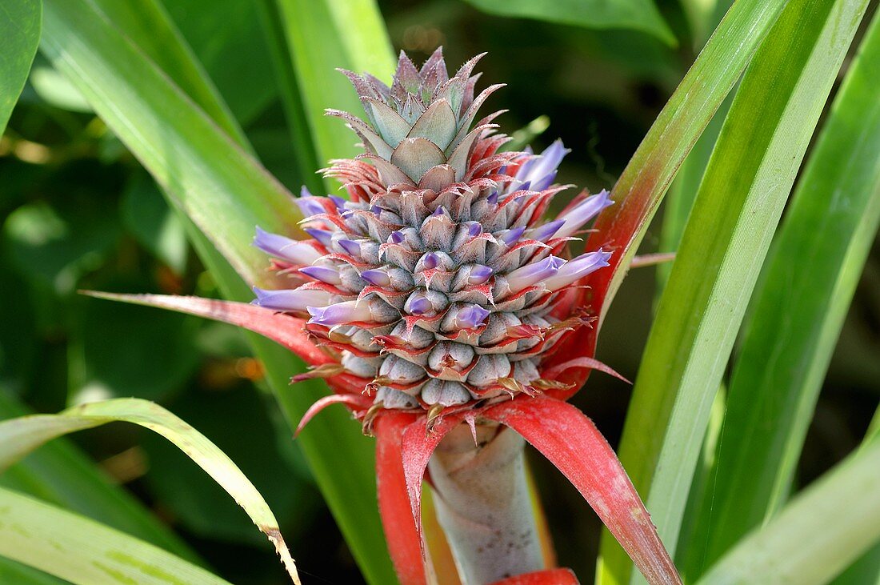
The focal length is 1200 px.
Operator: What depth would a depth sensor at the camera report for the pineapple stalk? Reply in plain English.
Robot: From the viewpoint of this photo, the pineapple stalk is 0.362 m away.
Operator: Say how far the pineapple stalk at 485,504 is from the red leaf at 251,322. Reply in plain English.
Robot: Taking depth into account, the pineapple stalk at 485,504 and the red leaf at 251,322 are 0.089 m apart.
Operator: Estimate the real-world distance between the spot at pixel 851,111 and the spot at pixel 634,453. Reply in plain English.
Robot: Going straight from the spot at pixel 851,111 to the spot at pixel 634,453 covers 0.128 m.
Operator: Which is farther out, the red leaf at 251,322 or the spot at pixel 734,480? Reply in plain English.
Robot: For the red leaf at 251,322 versus the spot at pixel 734,480, the deeper object is the spot at pixel 734,480.
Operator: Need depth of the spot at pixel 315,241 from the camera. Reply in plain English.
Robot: The spot at pixel 315,241 appears at a camera distance of 0.361 m.
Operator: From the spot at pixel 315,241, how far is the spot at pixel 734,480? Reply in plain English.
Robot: The distance of the spot at pixel 315,241 from the spot at pixel 734,480 is about 0.168 m.
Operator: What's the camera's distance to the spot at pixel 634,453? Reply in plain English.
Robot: Relative to the camera, the spot at pixel 634,453 sits at a depth of 0.371 m.
